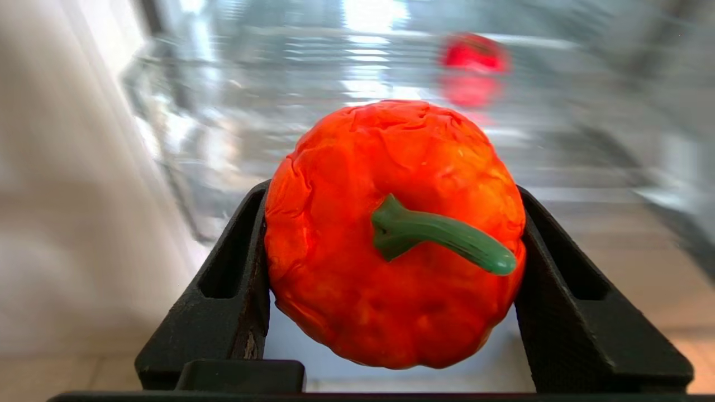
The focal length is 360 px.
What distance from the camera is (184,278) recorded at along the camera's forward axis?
0.707 meters
